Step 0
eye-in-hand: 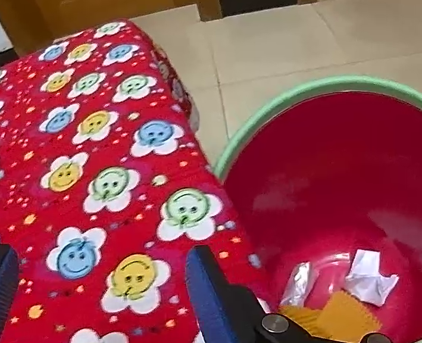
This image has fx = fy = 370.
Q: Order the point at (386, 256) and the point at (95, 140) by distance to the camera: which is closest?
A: The point at (95, 140).
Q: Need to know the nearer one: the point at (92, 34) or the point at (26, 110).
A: The point at (26, 110).
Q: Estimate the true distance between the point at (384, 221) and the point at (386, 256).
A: 54 mm.
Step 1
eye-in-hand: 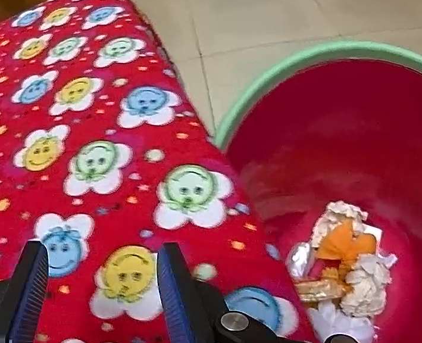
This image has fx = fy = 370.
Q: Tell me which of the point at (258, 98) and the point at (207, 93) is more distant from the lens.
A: The point at (207, 93).
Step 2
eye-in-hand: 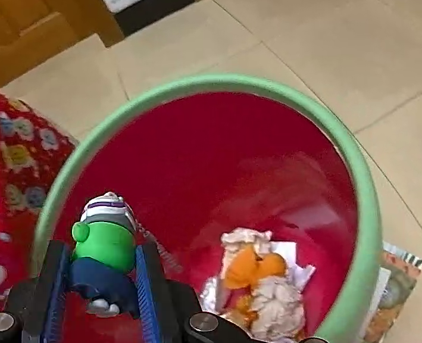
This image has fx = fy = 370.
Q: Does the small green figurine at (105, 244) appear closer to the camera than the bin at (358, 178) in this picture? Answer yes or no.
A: Yes.
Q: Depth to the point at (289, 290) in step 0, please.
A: 439 mm.
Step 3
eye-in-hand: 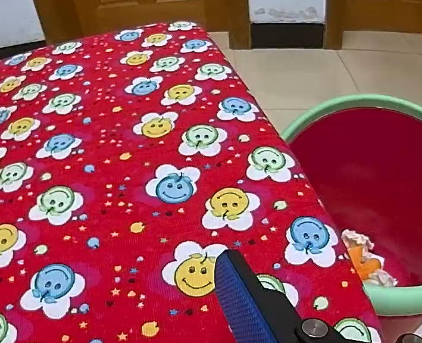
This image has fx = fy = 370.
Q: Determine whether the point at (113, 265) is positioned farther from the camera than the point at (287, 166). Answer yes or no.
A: No.
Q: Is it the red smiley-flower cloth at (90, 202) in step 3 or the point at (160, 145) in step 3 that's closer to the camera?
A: The red smiley-flower cloth at (90, 202) in step 3.
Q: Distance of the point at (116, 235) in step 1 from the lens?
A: 174 mm.
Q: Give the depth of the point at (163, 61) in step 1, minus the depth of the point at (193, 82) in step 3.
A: -101 mm.
